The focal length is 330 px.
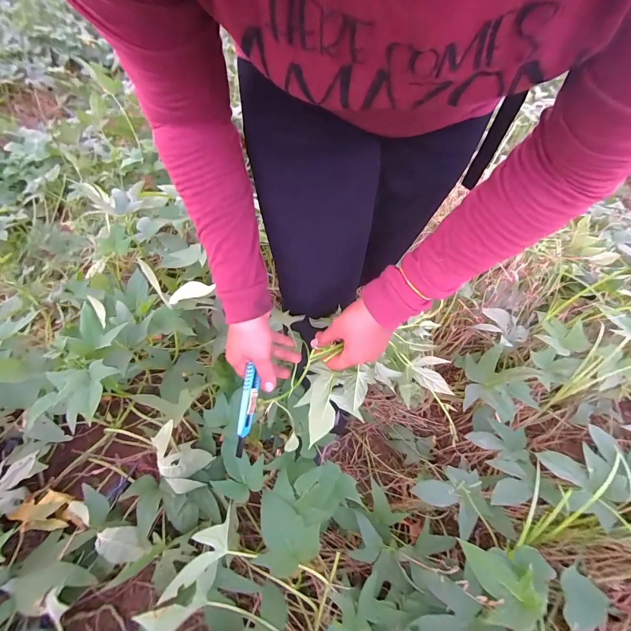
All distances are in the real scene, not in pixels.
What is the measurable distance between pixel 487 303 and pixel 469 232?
1.887ft

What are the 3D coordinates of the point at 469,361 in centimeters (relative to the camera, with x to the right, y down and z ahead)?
(32.4, 9.7, 68.6)

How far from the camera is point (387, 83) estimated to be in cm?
23.3

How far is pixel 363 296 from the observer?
41.8 centimetres

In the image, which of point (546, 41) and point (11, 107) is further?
point (11, 107)

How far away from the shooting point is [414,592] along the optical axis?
0.500 metres

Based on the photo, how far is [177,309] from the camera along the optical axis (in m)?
0.592

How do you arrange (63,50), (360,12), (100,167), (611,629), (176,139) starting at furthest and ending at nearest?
(63,50) > (100,167) > (611,629) > (176,139) > (360,12)

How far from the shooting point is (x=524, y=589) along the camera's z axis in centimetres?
40.9

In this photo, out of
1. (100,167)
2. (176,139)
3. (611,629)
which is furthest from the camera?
(100,167)

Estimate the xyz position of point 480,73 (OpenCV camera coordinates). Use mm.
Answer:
(107, -157, 212)

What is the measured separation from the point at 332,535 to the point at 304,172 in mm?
686

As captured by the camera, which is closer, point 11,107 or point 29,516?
point 29,516

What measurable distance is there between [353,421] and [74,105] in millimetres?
2320

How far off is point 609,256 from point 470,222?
762 millimetres

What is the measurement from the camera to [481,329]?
766 mm

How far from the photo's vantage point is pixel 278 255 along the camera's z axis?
1.643 ft

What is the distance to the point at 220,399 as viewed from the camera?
58.3cm

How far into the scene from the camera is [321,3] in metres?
0.187

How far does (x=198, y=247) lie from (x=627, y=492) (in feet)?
2.882

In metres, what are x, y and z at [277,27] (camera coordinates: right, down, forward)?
(-0.024, -0.184, 0.208)

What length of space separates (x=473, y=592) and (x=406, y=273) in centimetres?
44.6
